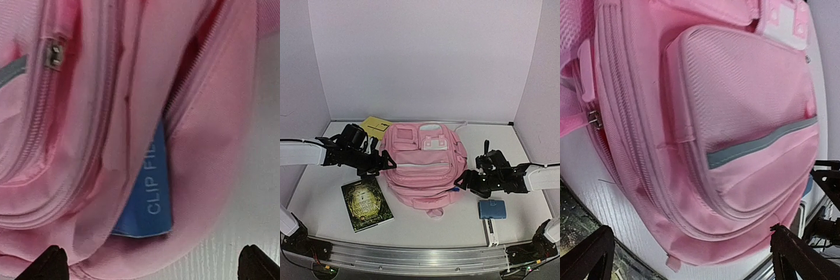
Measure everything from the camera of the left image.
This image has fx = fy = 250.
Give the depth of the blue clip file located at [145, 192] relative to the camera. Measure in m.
0.131 meters
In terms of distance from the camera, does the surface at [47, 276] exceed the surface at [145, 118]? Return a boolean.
false
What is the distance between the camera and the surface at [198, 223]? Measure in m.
0.141 meters
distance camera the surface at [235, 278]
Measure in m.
0.137 meters
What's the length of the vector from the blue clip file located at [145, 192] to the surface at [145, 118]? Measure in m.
0.040 meters
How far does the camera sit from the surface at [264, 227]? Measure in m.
0.129 meters
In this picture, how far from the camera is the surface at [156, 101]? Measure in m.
0.130 meters
